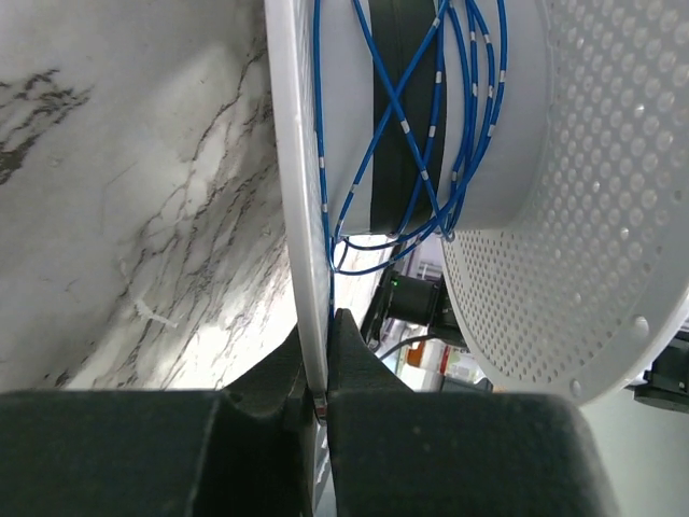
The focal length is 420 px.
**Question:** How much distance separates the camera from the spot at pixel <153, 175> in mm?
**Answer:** Approximately 135 mm.

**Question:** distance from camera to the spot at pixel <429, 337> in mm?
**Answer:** Approximately 572 mm.

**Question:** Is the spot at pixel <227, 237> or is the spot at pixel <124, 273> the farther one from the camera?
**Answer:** The spot at pixel <227, 237>.

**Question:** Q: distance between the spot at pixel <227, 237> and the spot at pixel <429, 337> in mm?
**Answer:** Approximately 434 mm.

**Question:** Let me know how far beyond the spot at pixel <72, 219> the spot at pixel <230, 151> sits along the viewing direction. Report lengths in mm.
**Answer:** Approximately 62 mm.

